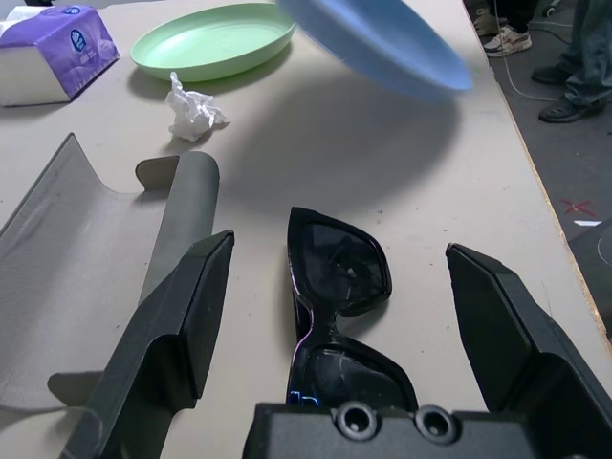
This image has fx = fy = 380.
| distance camera to point <207, 273> (centimeters) | 9.7 |
| distance from the sunglasses at <337, 263> to point <334, 131> (centimeters) | 14.3 |
| direct distance point <150, 100>–point <59, 433> (centimeters) | 30.8 |
